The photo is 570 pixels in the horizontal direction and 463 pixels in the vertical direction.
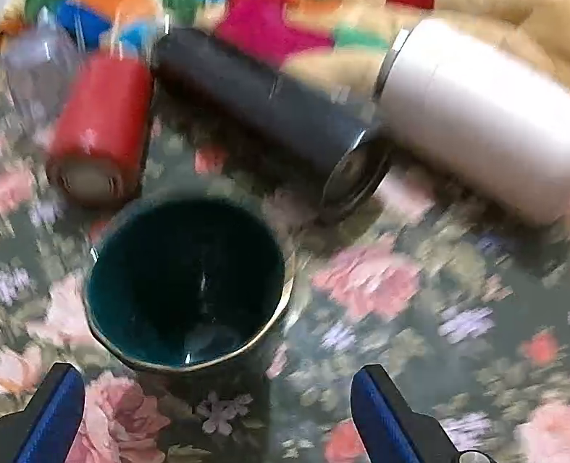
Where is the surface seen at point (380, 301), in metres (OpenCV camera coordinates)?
(0.052, 0.037, 0.237)

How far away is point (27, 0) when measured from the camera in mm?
671

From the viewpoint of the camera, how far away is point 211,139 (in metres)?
0.314

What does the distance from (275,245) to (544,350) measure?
0.176 meters

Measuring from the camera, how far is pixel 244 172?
0.293 m

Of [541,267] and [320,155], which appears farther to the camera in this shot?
[541,267]

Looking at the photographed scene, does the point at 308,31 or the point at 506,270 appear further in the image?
the point at 308,31

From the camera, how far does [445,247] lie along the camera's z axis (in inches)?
10.13

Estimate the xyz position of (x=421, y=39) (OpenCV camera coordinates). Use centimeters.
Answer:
(8.8, -11.8, 25.1)

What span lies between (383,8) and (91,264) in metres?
0.643

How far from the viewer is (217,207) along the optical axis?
0.538 ft

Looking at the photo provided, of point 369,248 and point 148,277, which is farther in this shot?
point 369,248

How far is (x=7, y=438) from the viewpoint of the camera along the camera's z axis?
68mm

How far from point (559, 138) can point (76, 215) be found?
0.302m

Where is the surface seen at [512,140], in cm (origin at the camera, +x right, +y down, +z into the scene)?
(13.0, -5.2, 22.7)

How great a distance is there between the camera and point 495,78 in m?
0.231

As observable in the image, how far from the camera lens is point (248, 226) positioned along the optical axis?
16.3 cm

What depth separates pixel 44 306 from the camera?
0.234 meters

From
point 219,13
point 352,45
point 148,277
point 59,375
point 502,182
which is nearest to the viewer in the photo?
point 59,375

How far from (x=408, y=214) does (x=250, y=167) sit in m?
0.107

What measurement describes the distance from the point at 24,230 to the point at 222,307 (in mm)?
169

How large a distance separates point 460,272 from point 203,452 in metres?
0.171

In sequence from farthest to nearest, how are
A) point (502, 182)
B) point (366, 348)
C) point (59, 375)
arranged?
point (502, 182) → point (366, 348) → point (59, 375)
